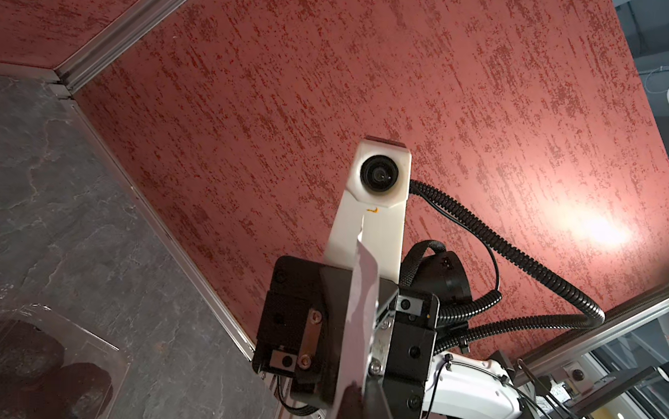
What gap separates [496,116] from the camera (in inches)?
25.49

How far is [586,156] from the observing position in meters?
0.648

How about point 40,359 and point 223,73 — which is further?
point 223,73

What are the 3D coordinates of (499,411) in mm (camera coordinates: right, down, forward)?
(181, 206, 355)

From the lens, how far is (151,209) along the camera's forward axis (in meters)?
0.712

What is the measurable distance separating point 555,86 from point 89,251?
2.766ft

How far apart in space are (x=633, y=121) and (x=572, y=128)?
11.8cm

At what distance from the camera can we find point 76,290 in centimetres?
48.5

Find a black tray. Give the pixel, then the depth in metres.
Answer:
[4,401], 0.308 metres

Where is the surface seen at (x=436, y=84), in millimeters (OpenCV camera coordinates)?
(200, -228, 645)

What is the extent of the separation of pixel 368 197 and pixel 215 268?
2.202 feet

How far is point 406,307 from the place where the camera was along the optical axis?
0.202 meters

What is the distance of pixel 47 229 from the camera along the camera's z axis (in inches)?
19.43

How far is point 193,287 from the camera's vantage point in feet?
2.224

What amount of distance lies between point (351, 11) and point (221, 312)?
60.8 centimetres

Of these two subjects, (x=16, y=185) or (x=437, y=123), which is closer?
(x=16, y=185)

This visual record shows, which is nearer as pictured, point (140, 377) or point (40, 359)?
point (40, 359)

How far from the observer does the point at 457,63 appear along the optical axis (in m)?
0.631
